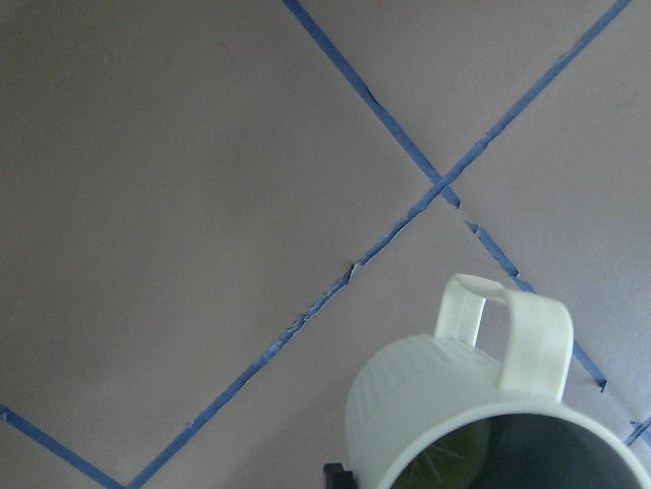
(1) Distance of point (71, 209) from the lens?
Solution: ~35.5 cm.
(2) Depth reading at point (506, 177)?
Solution: ~40.8 cm.
(3) Say the depth of point (219, 329).
Solution: ~38.9 cm.
(4) Let me know the depth of point (535, 117).
Solution: ~40.4 cm.
(5) If you measured straight from point (535, 117) to point (219, 329) with a ruler, what would you get?
Solution: ~32.1 cm.
